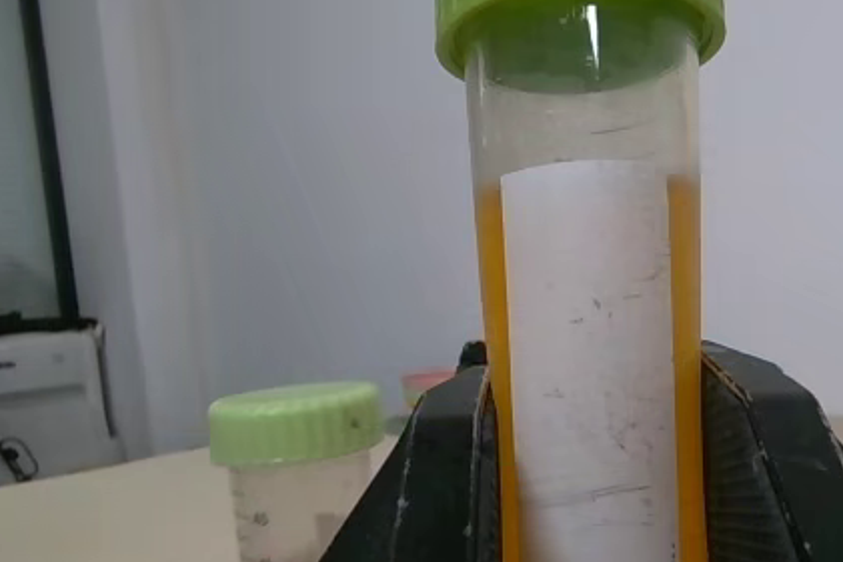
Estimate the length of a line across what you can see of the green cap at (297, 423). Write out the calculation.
True size ≈ 3.4 cm
Endpoints: (210, 432), (382, 415)
Size in pixels = sqrt((382 - 210)^2 + (432 - 415)^2) = 173 px
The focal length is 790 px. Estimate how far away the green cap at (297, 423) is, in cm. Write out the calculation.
Depth = focal length * true size / size in pixels = 790 * 3.4 / 173 = 15.5 cm
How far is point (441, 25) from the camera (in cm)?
8.6
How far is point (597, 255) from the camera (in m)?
0.080
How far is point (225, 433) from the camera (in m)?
0.156
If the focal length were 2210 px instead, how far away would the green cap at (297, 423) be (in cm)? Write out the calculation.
Depth = focal length * true size / size in pixels = 2210 * 3.4 / 173 = 43.4 cm
